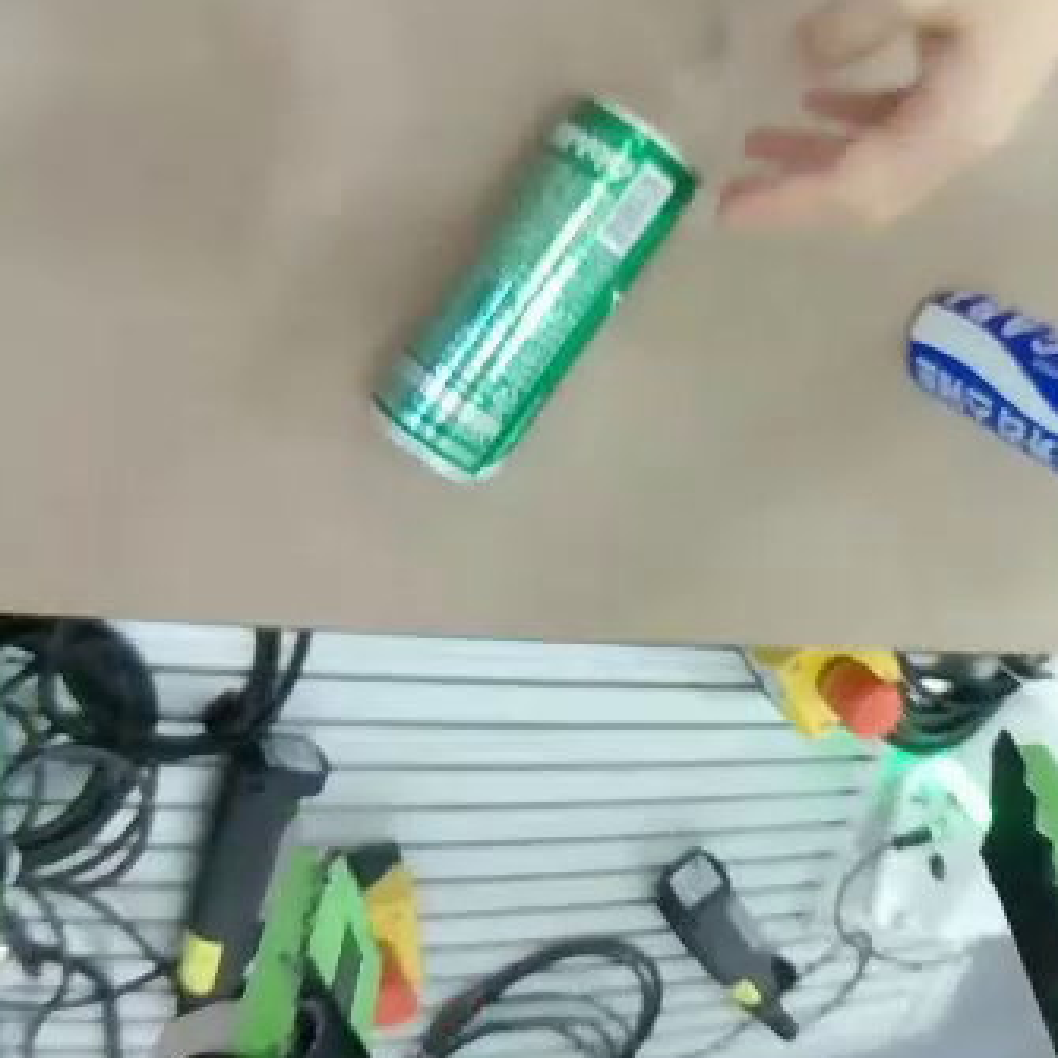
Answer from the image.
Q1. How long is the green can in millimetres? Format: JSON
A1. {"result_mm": 131}

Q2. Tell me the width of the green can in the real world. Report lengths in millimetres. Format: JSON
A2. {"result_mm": 45}

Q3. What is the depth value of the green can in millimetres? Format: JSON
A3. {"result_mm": 360}

